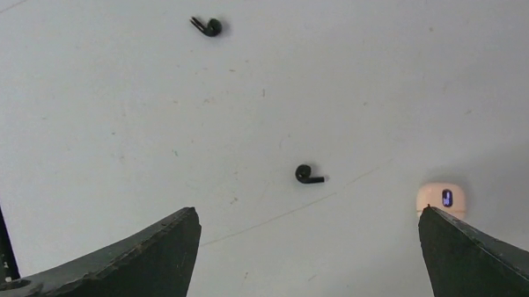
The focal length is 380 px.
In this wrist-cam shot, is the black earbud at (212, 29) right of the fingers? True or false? false
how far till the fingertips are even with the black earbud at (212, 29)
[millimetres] 255 mm
